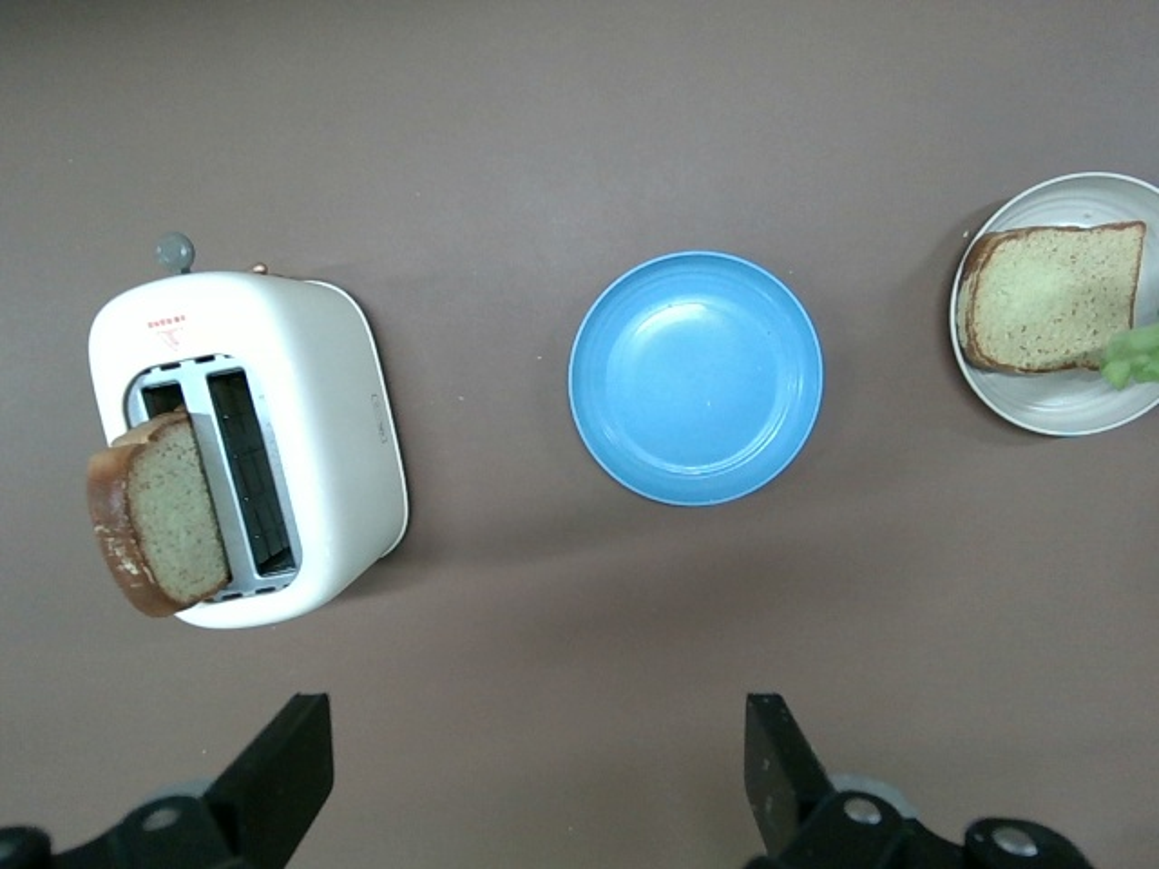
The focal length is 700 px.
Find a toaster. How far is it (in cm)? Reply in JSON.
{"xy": [267, 357], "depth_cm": 41.8}
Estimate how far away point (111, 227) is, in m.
0.57
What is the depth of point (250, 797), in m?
0.12
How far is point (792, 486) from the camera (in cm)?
58.3
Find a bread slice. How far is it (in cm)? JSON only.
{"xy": [151, 506], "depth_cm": 37.9}
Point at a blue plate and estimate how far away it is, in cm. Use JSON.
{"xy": [694, 379], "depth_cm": 56.7}
